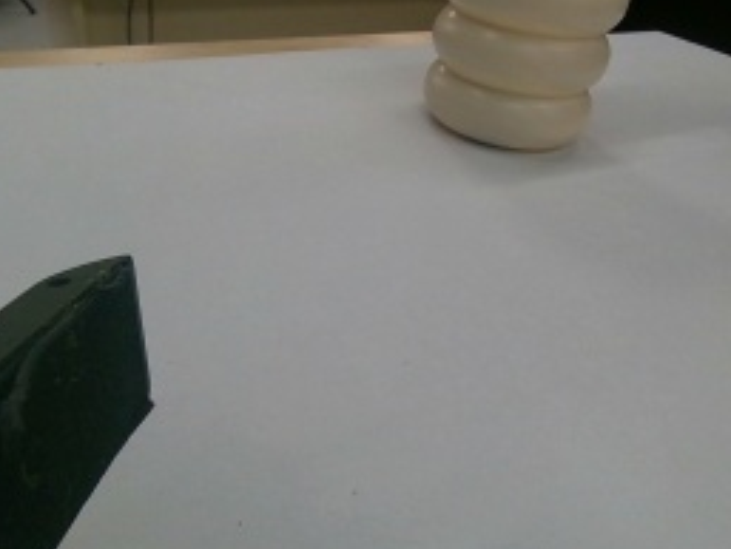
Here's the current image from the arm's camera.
Which of pixel (493, 7) and pixel (638, 274) is the camera farther from? Reply in plain English. Pixel (493, 7) is further.
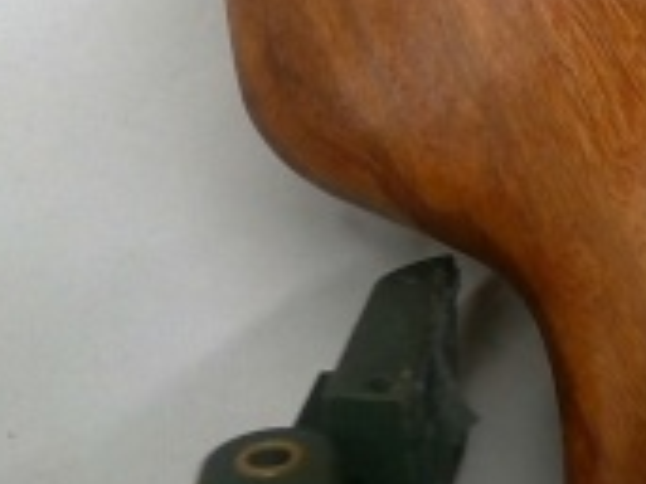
Which of pixel (579, 198) and pixel (149, 92) is the camera farther from? Reply in plain English. Pixel (149, 92) is further.
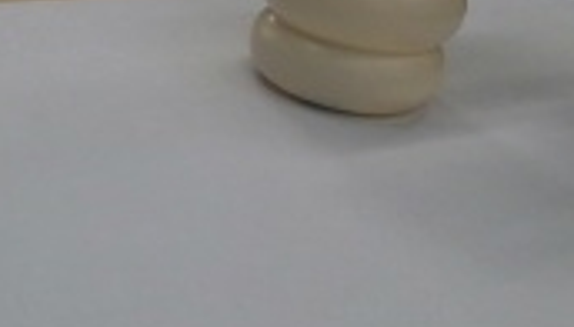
Which of pixel (352, 11) and pixel (161, 225) is the camera farther from? Reply in plain English. Pixel (352, 11) is further.
